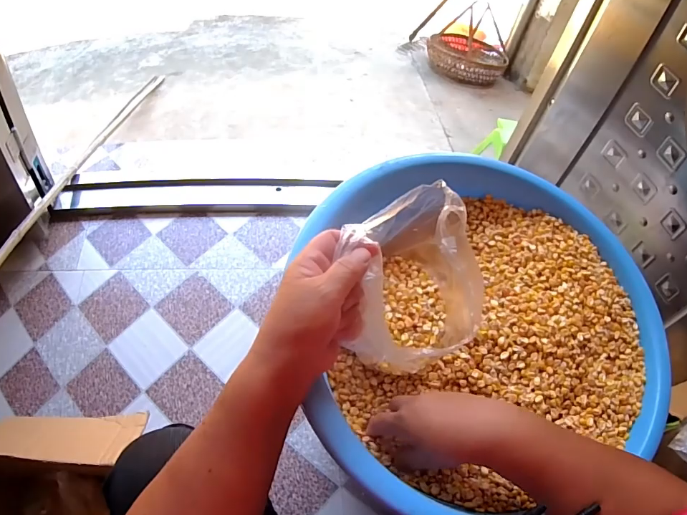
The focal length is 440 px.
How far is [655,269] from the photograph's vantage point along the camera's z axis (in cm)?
70.5

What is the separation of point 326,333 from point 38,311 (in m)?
0.881

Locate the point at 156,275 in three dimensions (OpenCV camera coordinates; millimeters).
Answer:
(-432, 36, 949)

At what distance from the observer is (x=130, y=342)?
855mm

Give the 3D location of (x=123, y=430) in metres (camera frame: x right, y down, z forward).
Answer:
(-0.330, 0.249, 0.558)

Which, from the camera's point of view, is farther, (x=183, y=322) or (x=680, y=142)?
(x=183, y=322)

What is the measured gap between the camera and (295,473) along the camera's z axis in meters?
0.755

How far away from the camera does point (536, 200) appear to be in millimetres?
549

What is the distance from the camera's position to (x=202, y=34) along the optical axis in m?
2.046

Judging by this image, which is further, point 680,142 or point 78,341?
point 78,341

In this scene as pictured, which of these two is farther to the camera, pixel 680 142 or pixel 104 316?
pixel 104 316

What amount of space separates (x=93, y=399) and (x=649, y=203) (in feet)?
3.807

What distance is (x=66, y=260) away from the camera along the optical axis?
93.4 cm

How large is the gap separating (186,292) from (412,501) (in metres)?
0.759

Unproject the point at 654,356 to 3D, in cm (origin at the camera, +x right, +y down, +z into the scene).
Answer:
(37.3, 11.4, 42.3)

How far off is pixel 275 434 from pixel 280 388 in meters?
0.042

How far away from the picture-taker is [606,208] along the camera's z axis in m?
0.788

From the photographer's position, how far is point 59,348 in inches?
31.77

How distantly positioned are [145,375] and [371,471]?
656 mm

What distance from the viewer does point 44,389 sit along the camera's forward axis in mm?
749

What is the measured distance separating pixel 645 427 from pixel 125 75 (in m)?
2.203
